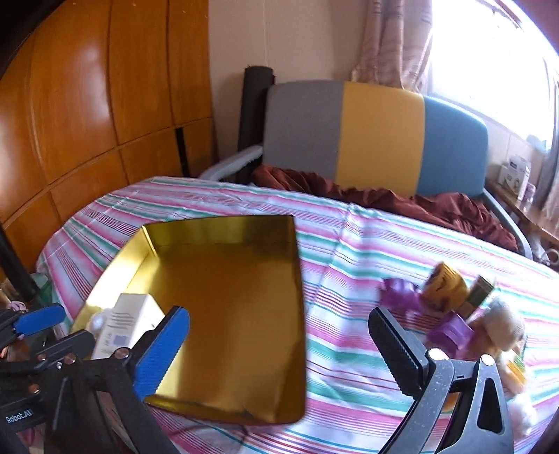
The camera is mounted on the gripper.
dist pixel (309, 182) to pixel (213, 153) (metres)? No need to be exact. 1.03 m
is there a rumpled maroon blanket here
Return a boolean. true
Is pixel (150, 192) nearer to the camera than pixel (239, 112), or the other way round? pixel (150, 192)
